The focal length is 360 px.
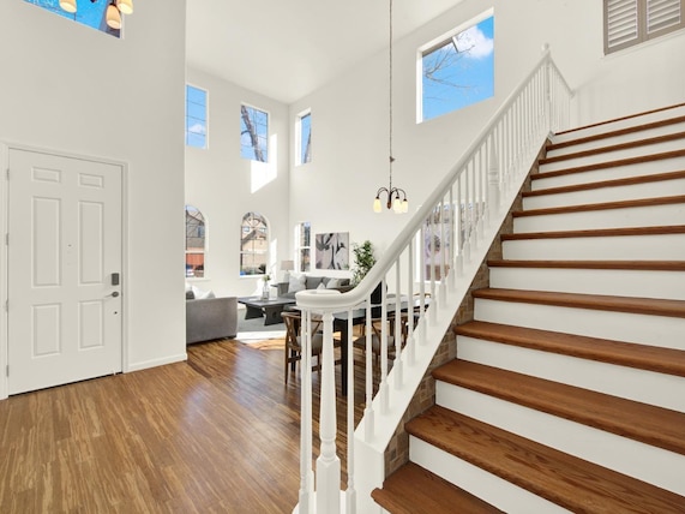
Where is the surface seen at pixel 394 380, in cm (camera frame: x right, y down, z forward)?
(25, 59, 171)

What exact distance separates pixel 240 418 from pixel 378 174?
18.1 ft

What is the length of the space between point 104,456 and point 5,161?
8.96ft

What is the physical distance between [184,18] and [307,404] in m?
4.78

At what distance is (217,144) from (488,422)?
8.18 m

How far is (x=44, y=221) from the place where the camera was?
3450 mm

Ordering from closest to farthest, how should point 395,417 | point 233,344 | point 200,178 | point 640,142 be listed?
point 395,417 < point 640,142 < point 233,344 < point 200,178

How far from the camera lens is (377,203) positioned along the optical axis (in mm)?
5196

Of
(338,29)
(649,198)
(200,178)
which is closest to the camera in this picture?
(649,198)

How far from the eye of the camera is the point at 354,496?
1.46 m

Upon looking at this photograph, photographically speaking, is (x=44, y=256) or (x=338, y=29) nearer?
(x=44, y=256)

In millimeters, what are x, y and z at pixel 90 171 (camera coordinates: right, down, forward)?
(-2533, -864, 3703)

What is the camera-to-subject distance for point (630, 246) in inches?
76.2

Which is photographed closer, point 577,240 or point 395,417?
point 395,417

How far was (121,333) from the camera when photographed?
3859 millimetres

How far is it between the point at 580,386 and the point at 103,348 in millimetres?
4144

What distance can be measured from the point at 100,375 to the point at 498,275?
3920 millimetres

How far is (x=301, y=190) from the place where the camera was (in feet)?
29.9

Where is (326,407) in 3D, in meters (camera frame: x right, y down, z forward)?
(-0.06, 0.59, 1.41)

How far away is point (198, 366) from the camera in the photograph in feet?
13.5

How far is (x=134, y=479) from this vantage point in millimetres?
2078

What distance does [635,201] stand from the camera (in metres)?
2.07

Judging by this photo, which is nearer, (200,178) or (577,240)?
(577,240)
